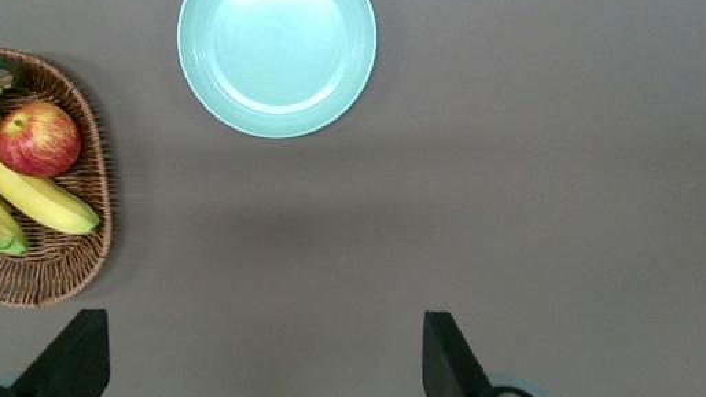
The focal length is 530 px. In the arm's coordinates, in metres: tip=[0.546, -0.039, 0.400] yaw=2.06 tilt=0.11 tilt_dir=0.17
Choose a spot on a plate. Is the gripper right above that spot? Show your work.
Plate: at (276, 22)
Where the gripper would land: (304, 107)
Gap right in the image ≈ -0.026 m
Gap up in the image ≈ 0.087 m
Image right, in the arm's axes = (cos(yaw), sin(yaw)) = (cos(2.06), sin(2.06)) = (-0.470, 0.883)
Image up, in the arm's axes = (-sin(yaw), cos(yaw)) = (-0.883, -0.470)
Move = gap right * image right + gap up * image up = -0.026 * (-0.470, 0.883) + 0.087 * (-0.883, -0.470) = (-0.065, -0.064) m
Goal = tip + move = (0.546, -0.039) + (-0.065, -0.064) = (0.481, -0.103) m
Length of the move = sqrt((-0.065)^2 + (-0.064)^2) = 0.091 m
Lined up (within 0.02 m)? 0.091 >= 0.02, so no
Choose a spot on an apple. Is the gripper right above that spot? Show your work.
Apple: at (36, 142)
Where the gripper would land: (304, 107)
Gap right in the image ≈ -0.253 m
Gap up in the image ≈ -0.018 m
Image right, in the arm's axes = (cos(yaw), sin(yaw)) = (cos(2.06), sin(2.06)) = (-0.470, 0.883)
Image up, in the arm's axes = (-sin(yaw), cos(yaw)) = (-0.883, -0.470)
Move = gap right * image right + gap up * image up = -0.253 * (-0.470, 0.883) + (-0.018) * (-0.883, -0.470) = (0.135, -0.215) m
Goal = tip + move = (0.546, -0.039) + (0.135, -0.215) = (0.681, -0.254) m
Length of the move = sqrt(0.135^2 + (-0.215)^2) = 0.254 m
Lined up (within 0.02 m)? 0.254 >= 0.02, so no
